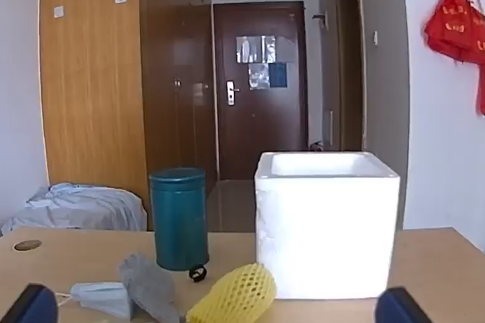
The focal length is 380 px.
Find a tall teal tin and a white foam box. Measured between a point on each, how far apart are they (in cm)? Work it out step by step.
Tall teal tin: pixel (178, 220), depth ~ 54.8 cm
White foam box: pixel (327, 208), depth ~ 42.2 cm
Gap in the image plane ~ 18.2 cm
Depth gap = 54.8 - 42.2 = 12.6 cm
Straight-line distance = sqrt(gap in the image plane**2 + depth gap**2) = sqrt(18.2**2 + 12.6**2) = 22.1 cm
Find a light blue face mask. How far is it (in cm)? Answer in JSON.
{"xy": [110, 298], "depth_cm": 42.6}
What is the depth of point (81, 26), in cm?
173.3
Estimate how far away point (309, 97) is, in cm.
402.3
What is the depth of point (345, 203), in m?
0.42
